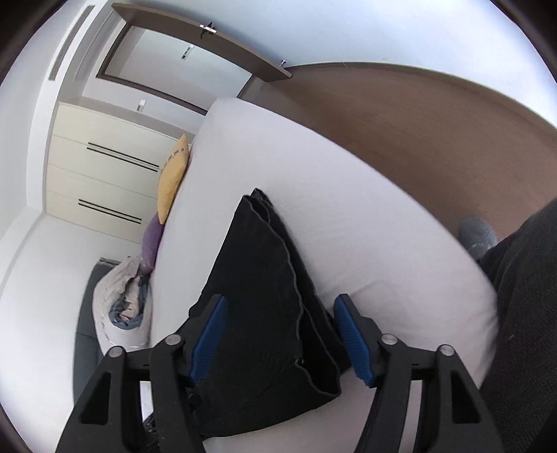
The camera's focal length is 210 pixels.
Q1. What's the camera depth reading for pixel column 144, row 154?
A1. 72.8 inches.

Q2. How far is pixel column 208, row 86 located from pixel column 309, row 74?
A2. 68.6 inches.

Q3. Report the depth value at pixel column 208, row 86.
A3. 91.7 inches.

